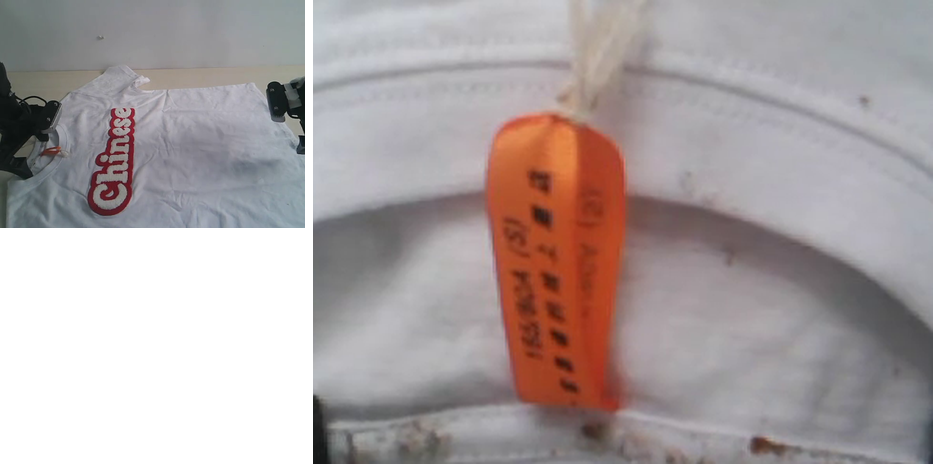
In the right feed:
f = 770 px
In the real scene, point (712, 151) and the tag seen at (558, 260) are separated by 0.03m, point to point.
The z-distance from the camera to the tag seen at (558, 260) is 0.09m.
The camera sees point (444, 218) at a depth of 0.11m.
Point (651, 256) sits 0.11m from the camera.
